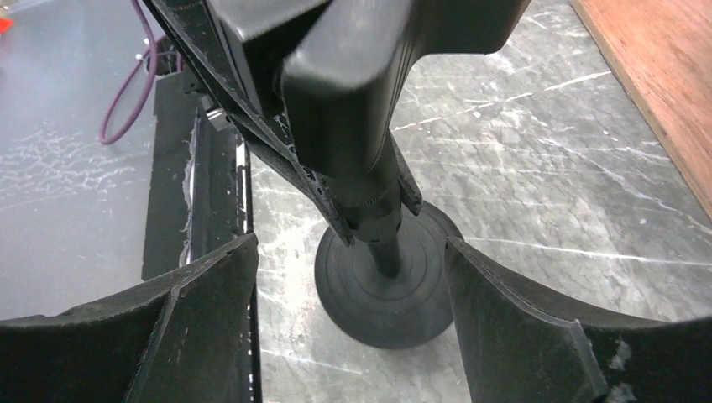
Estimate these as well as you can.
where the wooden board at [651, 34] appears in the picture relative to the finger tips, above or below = above
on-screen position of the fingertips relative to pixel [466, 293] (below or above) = above
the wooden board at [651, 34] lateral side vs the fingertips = right
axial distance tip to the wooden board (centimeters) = 29
